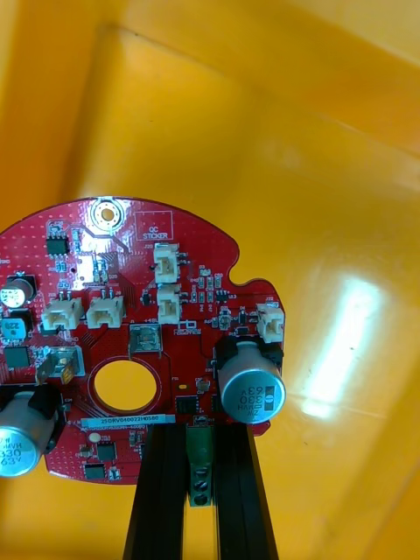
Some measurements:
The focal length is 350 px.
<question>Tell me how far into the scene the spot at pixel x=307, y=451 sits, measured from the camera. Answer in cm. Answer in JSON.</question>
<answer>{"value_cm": 21.9}</answer>
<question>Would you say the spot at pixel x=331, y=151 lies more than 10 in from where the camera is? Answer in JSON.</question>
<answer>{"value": false}</answer>
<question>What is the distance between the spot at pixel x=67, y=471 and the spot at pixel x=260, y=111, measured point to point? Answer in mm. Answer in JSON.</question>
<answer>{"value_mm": 161}</answer>
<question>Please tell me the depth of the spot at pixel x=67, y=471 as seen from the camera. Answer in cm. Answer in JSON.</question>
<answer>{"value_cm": 10.3}</answer>
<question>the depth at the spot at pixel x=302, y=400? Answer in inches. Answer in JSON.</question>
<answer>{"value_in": 8.2}</answer>
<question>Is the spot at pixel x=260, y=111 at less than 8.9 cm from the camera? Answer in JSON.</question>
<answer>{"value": false}</answer>
